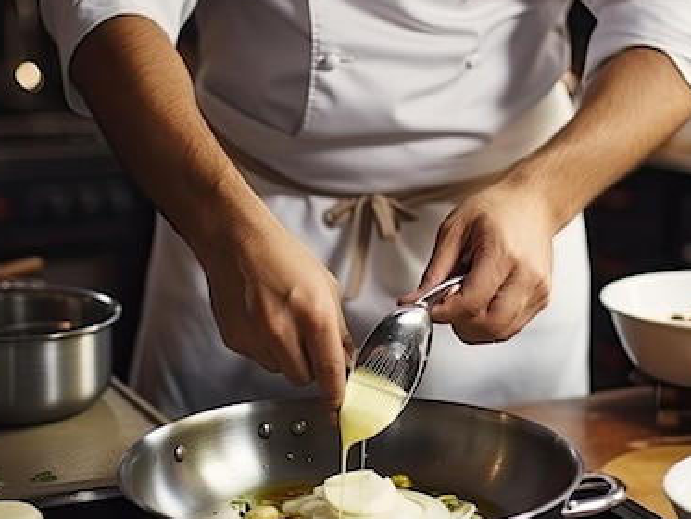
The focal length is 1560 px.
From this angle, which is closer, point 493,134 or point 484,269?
point 484,269

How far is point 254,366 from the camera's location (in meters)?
1.74

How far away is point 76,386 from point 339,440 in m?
0.30

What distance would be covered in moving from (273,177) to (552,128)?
1.08 ft

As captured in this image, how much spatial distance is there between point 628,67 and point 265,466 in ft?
1.91

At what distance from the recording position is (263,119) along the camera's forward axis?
1.71m

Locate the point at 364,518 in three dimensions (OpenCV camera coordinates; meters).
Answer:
(0.01, 0.18, 1.08)

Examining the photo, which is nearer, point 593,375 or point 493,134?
point 493,134

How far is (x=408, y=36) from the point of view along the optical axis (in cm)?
165

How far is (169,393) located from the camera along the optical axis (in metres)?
1.80

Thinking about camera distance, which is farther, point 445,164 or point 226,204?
point 445,164

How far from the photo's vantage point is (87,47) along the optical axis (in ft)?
4.72

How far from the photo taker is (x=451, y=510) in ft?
3.90

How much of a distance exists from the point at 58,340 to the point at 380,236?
1.38 ft

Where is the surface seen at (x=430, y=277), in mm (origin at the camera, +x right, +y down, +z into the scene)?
(69, 14, 1255)

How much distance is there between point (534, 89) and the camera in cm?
174

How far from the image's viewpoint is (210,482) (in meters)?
1.23

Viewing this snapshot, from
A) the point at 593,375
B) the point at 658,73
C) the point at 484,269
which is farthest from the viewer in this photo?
the point at 593,375

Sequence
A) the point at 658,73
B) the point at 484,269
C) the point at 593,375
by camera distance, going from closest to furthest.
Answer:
1. the point at 484,269
2. the point at 658,73
3. the point at 593,375

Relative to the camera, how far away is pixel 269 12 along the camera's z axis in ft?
5.45

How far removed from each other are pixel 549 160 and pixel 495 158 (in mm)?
295

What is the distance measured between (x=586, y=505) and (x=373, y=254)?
25.8 inches

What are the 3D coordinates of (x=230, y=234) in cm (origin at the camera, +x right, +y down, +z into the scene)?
(-9, -2, 124)
